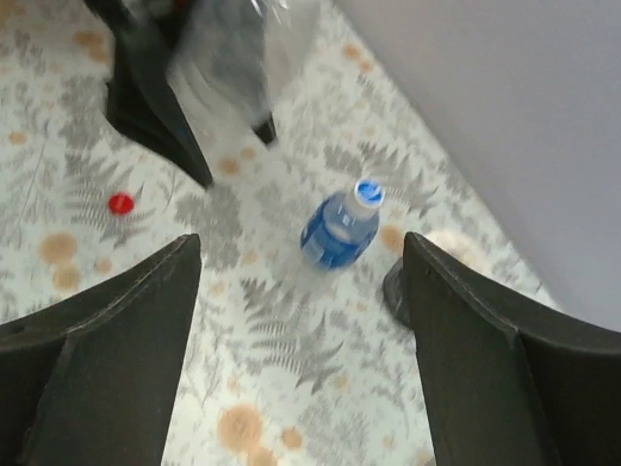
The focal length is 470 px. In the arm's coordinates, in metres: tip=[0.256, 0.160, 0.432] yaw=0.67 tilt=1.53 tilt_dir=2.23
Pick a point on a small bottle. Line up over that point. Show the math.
Small bottle: pixel (341, 230)
Where the gripper would land: (209, 448)
Gap right in the picture ≈ 0.090 m
Gap up in the picture ≈ 0.162 m
Picture right, in the arm's axes = (cos(yaw), sin(yaw)) = (cos(0.67), sin(0.67)) = (0.784, 0.621)
Picture up, in the arm's axes = (-sin(yaw), cos(yaw)) = (-0.621, 0.784)
Move = gap right × picture right + gap up × picture up = 0.090 × (0.784, 0.621) + 0.162 × (-0.621, 0.784) = (-0.030, 0.183) m
New position = tip + move = (0.256, 0.160) + (-0.030, 0.183) = (0.226, 0.343) m
Distance to move = √((-0.030)² + 0.183²) = 0.185 m
Lined up already (within 0.02 m)? 0.185 ≥ 0.02, so no
